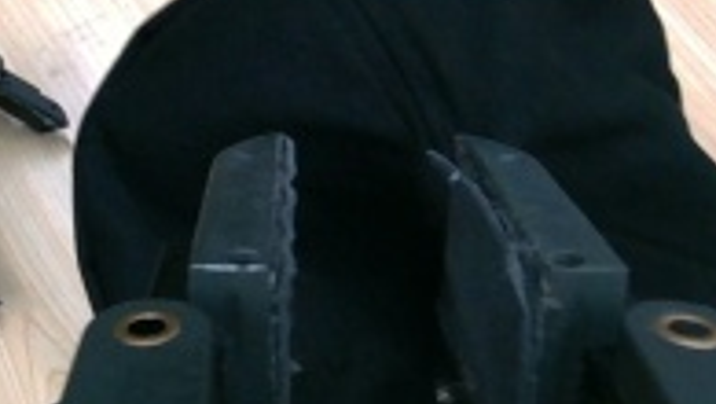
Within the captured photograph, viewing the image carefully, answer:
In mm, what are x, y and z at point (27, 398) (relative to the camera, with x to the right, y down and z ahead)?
(-149, 88, 353)

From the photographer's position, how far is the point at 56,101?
1.349 feet

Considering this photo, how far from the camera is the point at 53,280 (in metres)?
0.374

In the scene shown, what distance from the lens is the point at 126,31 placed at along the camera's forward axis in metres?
0.433

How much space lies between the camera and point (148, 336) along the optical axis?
7.1 cm

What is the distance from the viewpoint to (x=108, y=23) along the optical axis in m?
0.432

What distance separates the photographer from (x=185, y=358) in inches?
2.64

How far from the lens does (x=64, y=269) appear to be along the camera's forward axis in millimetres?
377

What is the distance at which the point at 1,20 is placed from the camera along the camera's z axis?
42.5 cm

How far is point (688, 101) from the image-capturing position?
46.4 cm

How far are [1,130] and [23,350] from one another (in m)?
0.116

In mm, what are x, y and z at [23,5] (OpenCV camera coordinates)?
(-189, -111, 430)

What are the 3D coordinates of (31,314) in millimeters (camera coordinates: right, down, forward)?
(-154, 53, 368)
